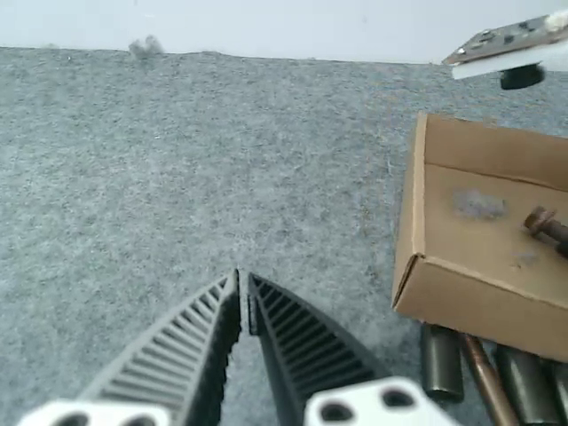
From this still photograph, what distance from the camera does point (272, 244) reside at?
0.234 m

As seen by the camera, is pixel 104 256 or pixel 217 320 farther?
pixel 104 256

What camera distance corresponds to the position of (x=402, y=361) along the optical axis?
0.194 m

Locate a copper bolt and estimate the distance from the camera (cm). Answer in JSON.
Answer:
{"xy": [484, 377], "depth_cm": 17.5}

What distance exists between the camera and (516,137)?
258mm

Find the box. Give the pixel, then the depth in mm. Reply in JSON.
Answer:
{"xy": [470, 257], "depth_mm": 217}

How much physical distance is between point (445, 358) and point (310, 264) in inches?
3.22

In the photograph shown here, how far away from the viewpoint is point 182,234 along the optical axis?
23.3cm

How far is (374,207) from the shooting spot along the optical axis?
0.261 meters

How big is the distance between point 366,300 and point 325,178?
0.308 ft

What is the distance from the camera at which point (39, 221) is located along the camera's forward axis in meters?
0.238

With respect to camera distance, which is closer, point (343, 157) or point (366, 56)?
point (343, 157)

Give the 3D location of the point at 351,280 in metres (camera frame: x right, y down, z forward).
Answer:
(0.041, 0.038, 0.222)

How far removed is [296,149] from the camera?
29.6cm

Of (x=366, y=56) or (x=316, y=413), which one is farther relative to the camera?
(x=366, y=56)

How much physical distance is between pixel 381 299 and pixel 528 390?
0.075 metres

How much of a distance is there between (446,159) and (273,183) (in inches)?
4.77

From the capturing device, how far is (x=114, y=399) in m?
0.079

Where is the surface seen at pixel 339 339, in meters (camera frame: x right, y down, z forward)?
(0.015, 0.030, 0.094)
